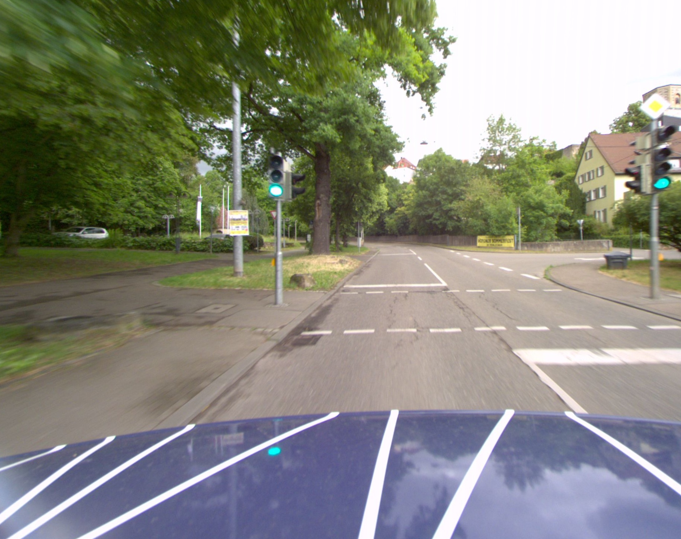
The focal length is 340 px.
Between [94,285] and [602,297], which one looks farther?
[94,285]

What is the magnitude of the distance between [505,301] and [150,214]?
1906 inches

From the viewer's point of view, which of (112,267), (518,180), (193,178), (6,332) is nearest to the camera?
(6,332)

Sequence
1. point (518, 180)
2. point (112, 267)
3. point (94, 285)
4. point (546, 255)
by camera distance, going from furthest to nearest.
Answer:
point (518, 180) → point (546, 255) → point (112, 267) → point (94, 285)

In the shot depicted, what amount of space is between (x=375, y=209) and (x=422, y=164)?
1900 centimetres

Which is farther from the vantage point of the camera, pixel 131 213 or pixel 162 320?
pixel 131 213

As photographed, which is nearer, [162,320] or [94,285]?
[162,320]

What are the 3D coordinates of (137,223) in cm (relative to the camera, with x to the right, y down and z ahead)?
(-2470, -600, 4737)

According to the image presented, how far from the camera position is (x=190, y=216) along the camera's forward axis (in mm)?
58681

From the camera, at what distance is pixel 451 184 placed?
40800mm

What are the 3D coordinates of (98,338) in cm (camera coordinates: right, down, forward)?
(-340, 96, 571)

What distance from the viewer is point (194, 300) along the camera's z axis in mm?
9348

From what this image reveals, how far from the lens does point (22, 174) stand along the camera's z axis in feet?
51.6

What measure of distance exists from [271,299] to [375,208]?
1862 centimetres

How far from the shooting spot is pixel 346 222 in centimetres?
2973

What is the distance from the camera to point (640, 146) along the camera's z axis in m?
6.39

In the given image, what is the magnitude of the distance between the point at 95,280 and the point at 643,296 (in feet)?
53.9

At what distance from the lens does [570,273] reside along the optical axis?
1286 cm

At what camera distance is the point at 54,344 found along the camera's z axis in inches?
217

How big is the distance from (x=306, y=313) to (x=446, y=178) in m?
39.1

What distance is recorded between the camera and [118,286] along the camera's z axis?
1178 centimetres

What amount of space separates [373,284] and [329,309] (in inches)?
160

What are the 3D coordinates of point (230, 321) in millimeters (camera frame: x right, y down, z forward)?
(-2033, 983, 7188)
